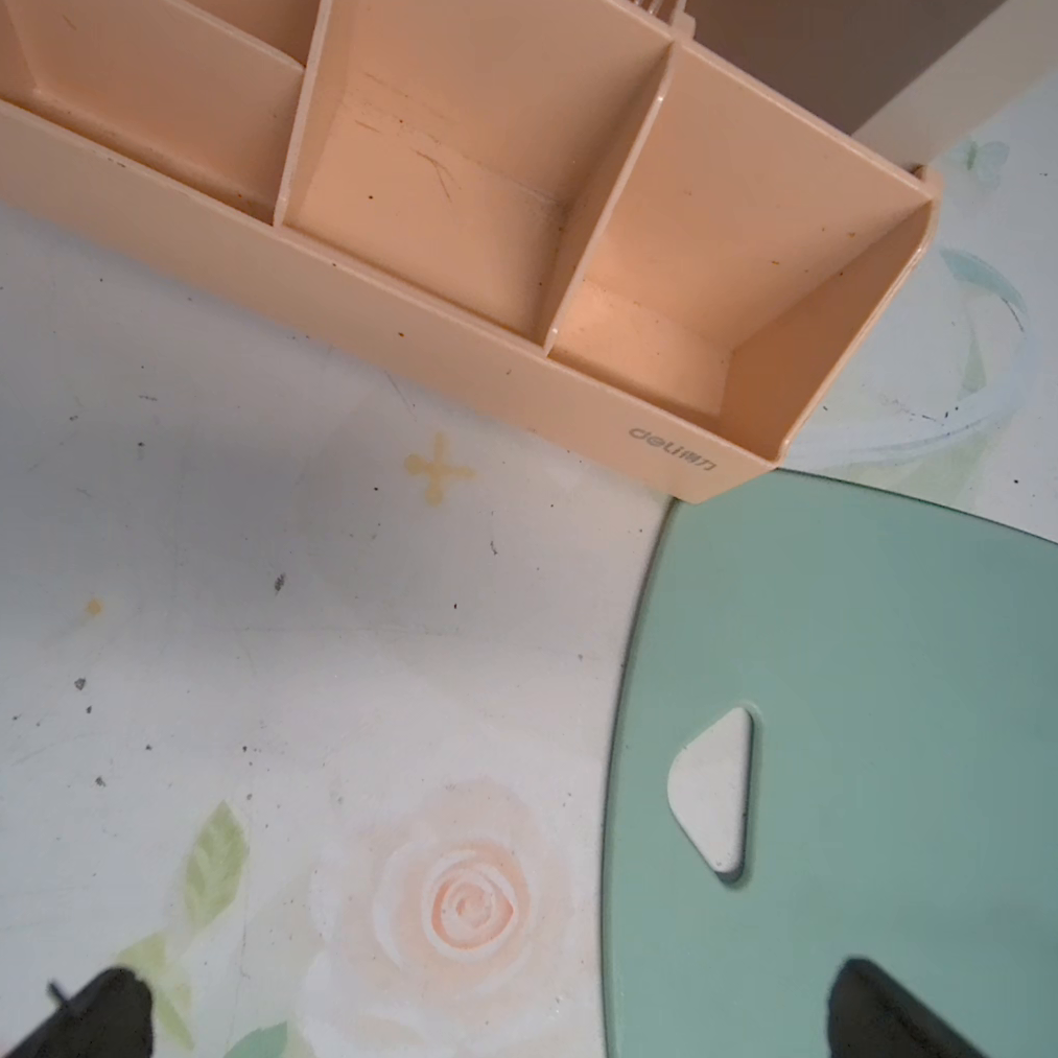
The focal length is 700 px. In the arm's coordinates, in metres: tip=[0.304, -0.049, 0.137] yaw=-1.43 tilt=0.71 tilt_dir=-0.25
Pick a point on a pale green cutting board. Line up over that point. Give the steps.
Pale green cutting board: pixel (979, 691)
Where the gripper would land: (362, 810)
Error right in the picture ≈ 0.255 m
Error up in the picture ≈ 0.034 m
Picture right, in the arm's axes = (cos(yaw), sin(yaw)) = (cos(-1.43), sin(-1.43)) = (0.140, -0.990)
Picture up, in the arm's axes = (-sin(yaw), cos(yaw)) = (0.990, 0.140)
Move = error right · picture right + error up · picture up = 0.255 · (0.140, -0.990) + 0.034 · (0.990, 0.140) = (0.069, -0.248) m
New position = tip + move = (0.304, -0.049) + (0.069, -0.248) = (0.373, -0.297) m
Distance to move = √(0.069² + (-0.248)²) = 0.257 m
Already lined up (within 0.02 m)? 0.257 ≥ 0.02, so no
